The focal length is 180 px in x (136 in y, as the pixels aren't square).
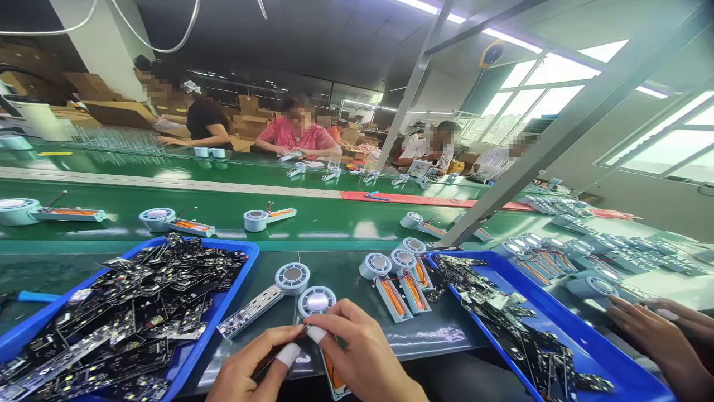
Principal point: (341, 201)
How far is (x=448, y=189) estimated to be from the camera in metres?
4.305

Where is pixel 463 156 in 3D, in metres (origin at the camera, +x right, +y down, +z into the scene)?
(2.290, -1.119, 3.302)

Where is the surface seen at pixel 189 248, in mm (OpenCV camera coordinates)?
(-316, 129, 363)

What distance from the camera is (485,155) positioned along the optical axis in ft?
6.114

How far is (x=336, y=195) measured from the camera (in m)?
0.775

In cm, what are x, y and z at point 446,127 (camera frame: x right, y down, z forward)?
(85.3, -80.7, 143.6)

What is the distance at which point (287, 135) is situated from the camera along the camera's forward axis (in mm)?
1094

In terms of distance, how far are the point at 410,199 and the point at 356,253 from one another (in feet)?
1.749

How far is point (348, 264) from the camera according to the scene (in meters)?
0.412

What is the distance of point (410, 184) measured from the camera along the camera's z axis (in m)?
1.241

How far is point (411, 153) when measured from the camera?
5.028 feet

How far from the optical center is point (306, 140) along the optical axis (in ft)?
3.731

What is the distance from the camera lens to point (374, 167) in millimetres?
1092
